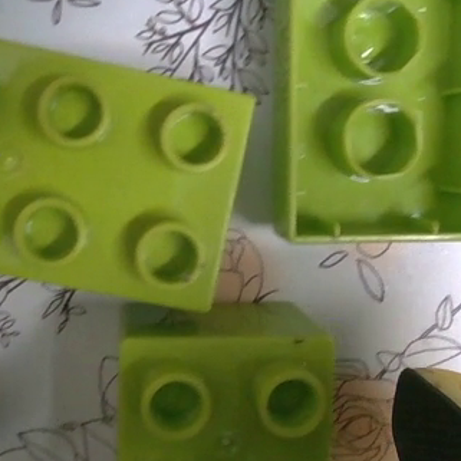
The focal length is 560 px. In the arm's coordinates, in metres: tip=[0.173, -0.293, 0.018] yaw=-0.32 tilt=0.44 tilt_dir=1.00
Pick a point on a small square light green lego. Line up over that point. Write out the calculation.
Small square light green lego: at (227, 422)
Going straight down, the gripper lands at: (189, 396)
Error right in the picture: about 0.003 m
Error up in the picture: about 0.002 m
Picture right, in the arm's axes = (cos(yaw), sin(yaw)) = (cos(-0.32), sin(-0.32)) = (0.949, -0.315)
Picture up, in the arm's axes = (-sin(yaw), cos(yaw)) = (0.315, 0.949)
Move = error right * picture right + error up * picture up = 0.003 * (0.949, -0.315) + 0.002 * (0.315, 0.949) = (0.003, 0.001) m
New position = tip + move = (0.173, -0.293) + (0.003, 0.001) = (0.176, -0.292) m
Length of the move = sqrt(0.003^2 + 0.001^2) = 0.003 m
Lined up already (within 0.02 m)? 0.003 < 0.02, so yes
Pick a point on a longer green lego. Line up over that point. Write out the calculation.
Longer green lego: at (3, 154)
Going straight down, the gripper lands at: (189, 396)
Error right in the picture: about -0.026 m
Error up in the picture: about 0.040 m
Picture right, in the arm's axes = (cos(yaw), sin(yaw)) = (cos(-0.32), sin(-0.32)) = (0.949, -0.315)
Picture up, in the arm's axes = (-sin(yaw), cos(yaw)) = (0.315, 0.949)
Move = error right * picture right + error up * picture up = -0.026 * (0.949, -0.315) + 0.040 * (0.315, 0.949) = (-0.012, 0.046) m
New position = tip + move = (0.173, -0.293) + (-0.012, 0.046) = (0.161, -0.247) m
Length of the move = sqrt((-0.012)^2 + 0.046^2) = 0.048 m
Lined up already (within 0.02 m)? 0.048 >= 0.02, so no
